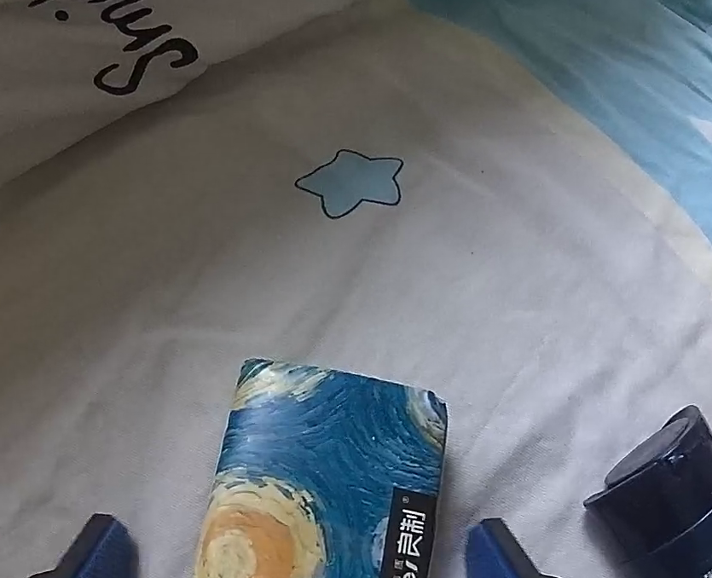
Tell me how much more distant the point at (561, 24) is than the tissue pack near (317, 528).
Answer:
0.154 metres
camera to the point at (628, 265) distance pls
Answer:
0.162 metres
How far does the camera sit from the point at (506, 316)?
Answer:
0.143 metres
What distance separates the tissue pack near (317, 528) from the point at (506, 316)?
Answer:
0.082 metres
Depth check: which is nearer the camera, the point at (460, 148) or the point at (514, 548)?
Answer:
The point at (514, 548)
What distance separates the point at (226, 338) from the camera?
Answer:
0.130 metres
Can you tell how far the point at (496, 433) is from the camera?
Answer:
0.125 metres
